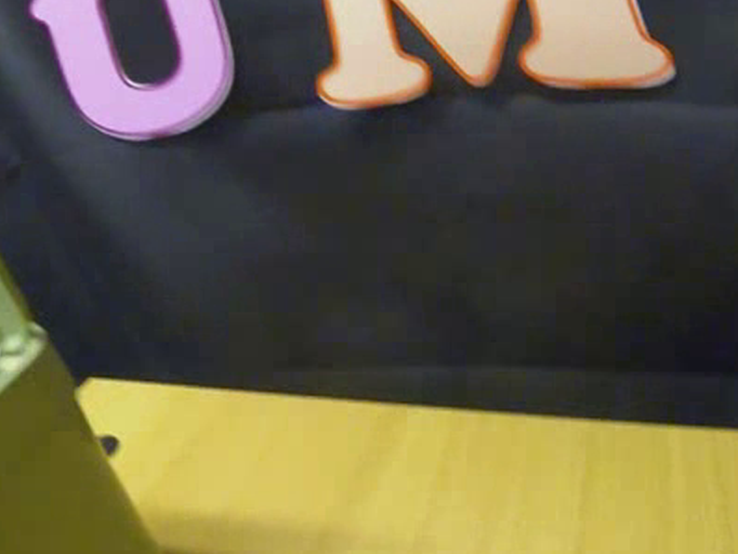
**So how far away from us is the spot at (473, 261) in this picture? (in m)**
0.687 metres

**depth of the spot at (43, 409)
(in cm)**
23.5 centimetres

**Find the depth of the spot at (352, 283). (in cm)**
74.4 centimetres

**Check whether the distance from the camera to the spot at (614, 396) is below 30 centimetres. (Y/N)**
N

